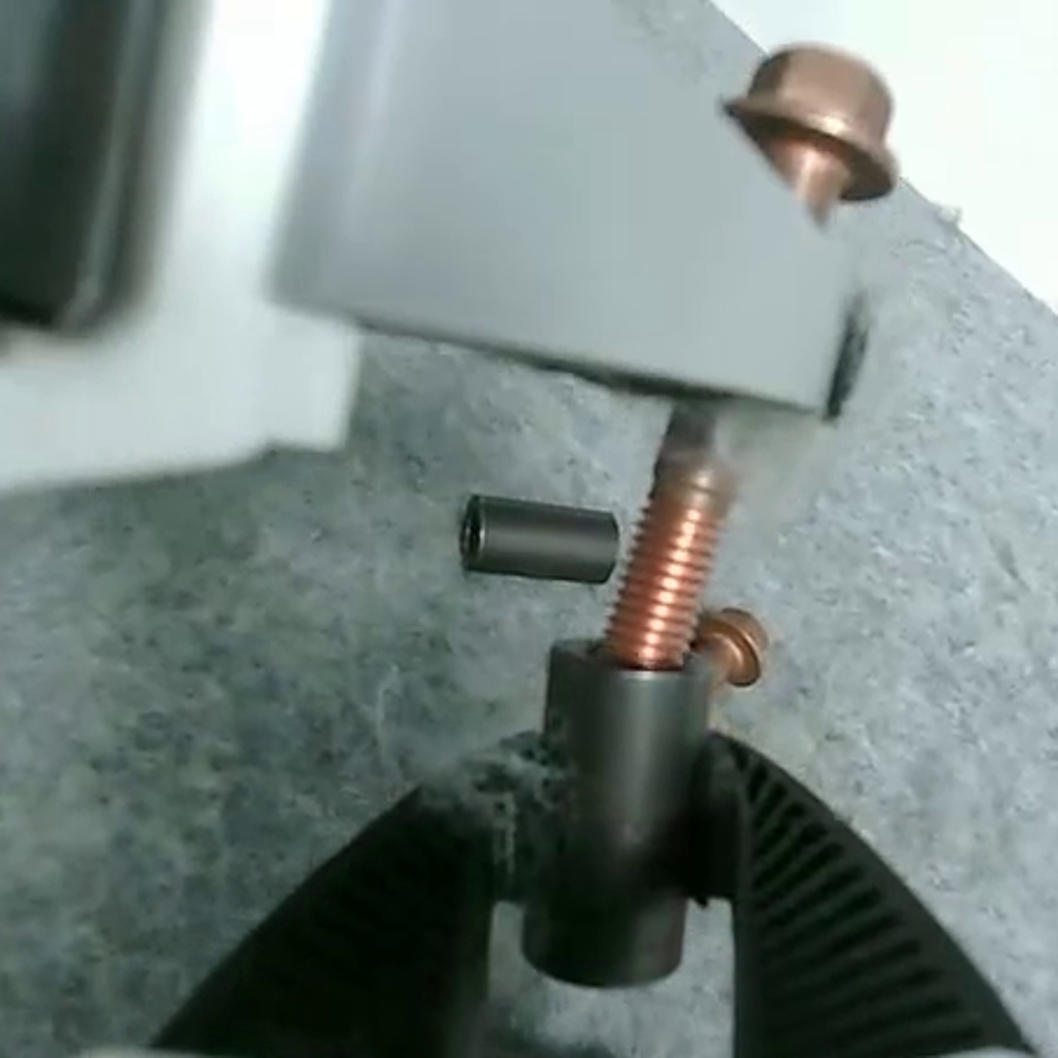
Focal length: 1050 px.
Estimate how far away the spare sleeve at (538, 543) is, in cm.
23.2
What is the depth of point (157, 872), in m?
0.171
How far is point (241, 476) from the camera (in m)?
0.221
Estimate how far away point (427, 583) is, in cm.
22.5
